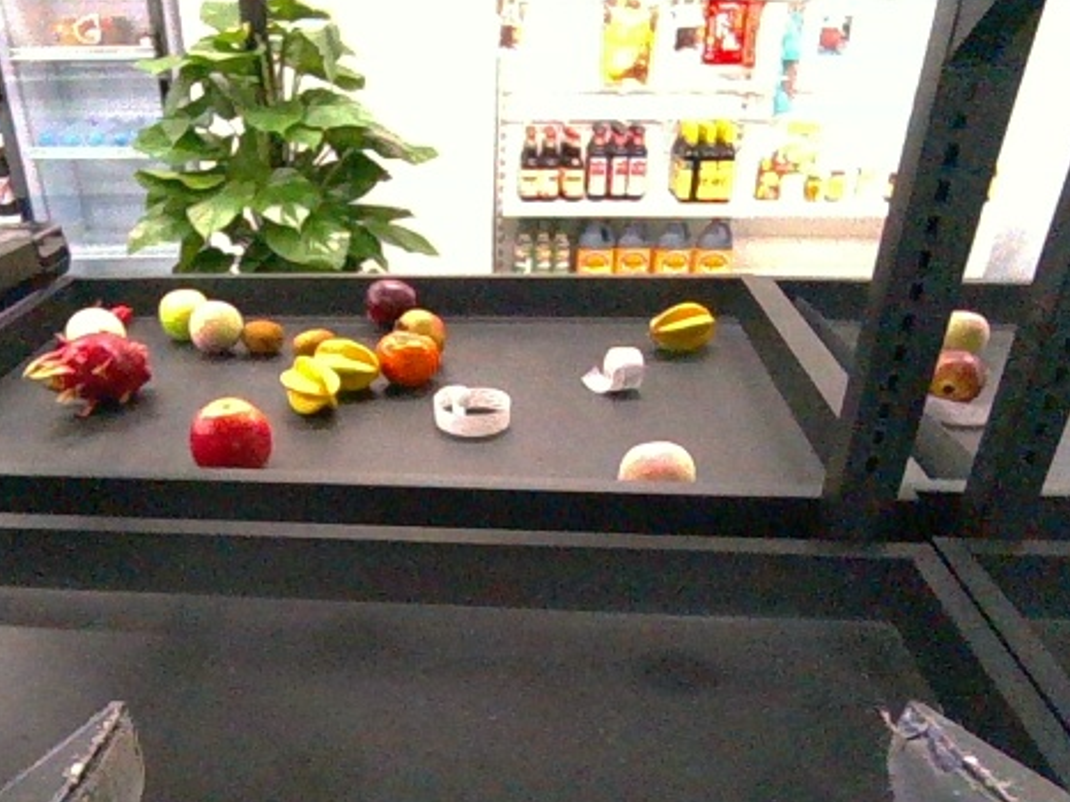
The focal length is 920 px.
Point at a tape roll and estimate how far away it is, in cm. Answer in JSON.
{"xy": [469, 412], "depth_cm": 116.7}
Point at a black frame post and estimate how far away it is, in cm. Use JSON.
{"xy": [988, 10], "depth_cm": 56.6}
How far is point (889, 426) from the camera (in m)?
0.76
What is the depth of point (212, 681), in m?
0.76
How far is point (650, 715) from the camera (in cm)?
71.5
